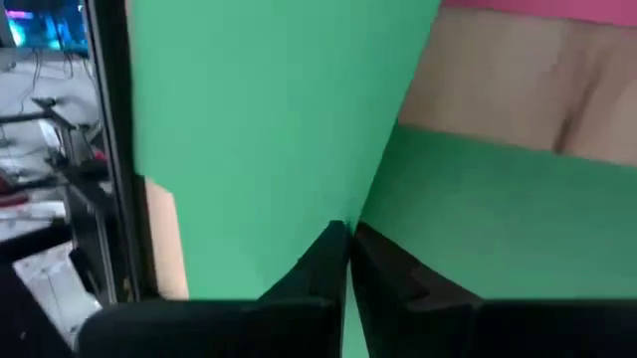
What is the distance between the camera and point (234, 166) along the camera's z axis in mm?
204

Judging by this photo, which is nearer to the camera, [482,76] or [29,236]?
[482,76]

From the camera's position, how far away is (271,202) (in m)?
0.193

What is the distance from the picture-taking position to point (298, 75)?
154 mm

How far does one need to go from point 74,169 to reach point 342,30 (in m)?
0.987

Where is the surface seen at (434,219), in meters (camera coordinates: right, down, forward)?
(0.048, 0.016, 0.137)

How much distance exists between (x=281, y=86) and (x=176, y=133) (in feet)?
0.359

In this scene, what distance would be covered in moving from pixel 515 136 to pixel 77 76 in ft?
9.420

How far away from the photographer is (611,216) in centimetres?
10.2

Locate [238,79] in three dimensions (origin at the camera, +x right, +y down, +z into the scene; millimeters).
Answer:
(-46, -57, 179)

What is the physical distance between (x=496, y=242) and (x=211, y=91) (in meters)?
0.172

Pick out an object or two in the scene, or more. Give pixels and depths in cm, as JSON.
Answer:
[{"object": "green sheet", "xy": [249, 129], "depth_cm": 18.6}]

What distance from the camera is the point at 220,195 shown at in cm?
22.3

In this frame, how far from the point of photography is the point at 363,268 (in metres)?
0.083

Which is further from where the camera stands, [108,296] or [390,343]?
[108,296]

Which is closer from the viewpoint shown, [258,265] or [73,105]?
[258,265]

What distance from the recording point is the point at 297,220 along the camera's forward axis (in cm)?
18.3

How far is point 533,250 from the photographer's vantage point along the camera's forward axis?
0.390 feet
